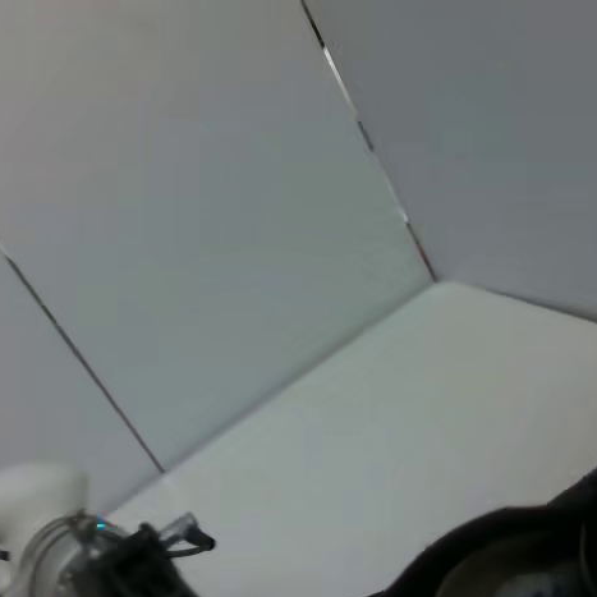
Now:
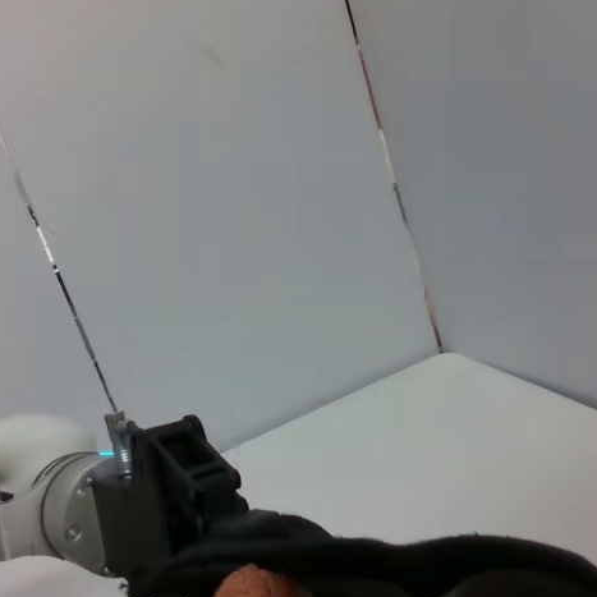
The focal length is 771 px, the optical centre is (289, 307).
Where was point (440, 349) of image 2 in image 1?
[433, 279]
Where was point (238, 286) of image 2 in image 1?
[215, 260]
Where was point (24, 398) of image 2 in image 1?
[24, 415]
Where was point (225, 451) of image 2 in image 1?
[236, 423]
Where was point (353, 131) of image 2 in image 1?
[301, 73]
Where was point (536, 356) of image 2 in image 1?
[528, 276]
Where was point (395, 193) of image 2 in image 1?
[360, 129]
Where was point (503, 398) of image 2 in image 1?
[502, 324]
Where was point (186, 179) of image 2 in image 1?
[137, 162]
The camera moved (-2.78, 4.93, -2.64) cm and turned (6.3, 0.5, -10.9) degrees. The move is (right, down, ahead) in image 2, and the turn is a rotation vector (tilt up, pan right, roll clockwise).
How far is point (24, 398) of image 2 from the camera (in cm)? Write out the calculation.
Same point in image 1: (24, 415)
Lens distortion: small
With the camera's turn undone = (24, 415) rotated by (-6.3, -0.5, 10.9) degrees = (-13, 449)
Parallax in y = 449 − 398 = 51 px
Pixels from centre = 449 − 307 = 142 px
Depth = (focal length × move down − pixels from centre × move ahead) ÷ parallax = (771 × 4.93 − 142 × (-2.64)) ÷ 51 = (3801.03 − (-374.88)) ÷ 51 = 4175.91 ÷ 51 = 81.9 cm
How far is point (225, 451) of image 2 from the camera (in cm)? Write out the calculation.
Same point in image 1: (236, 423)
Lens distortion: small
With the camera's turn undone = (236, 423) rotated by (-6.3, -0.5, 10.9) degrees = (198, 498)
Parallax in y = 498 − 451 = 47 px
Pixels from centre = 498 − 307 = 191 px
Depth = (focal length × move down − pixels from centre × move ahead) ÷ parallax = (771 × 4.93 − 191 × (-2.64)) ÷ 47 = (3801.03 − (-504.24)) ÷ 47 = 4305.27 ÷ 47 = 91.6 cm
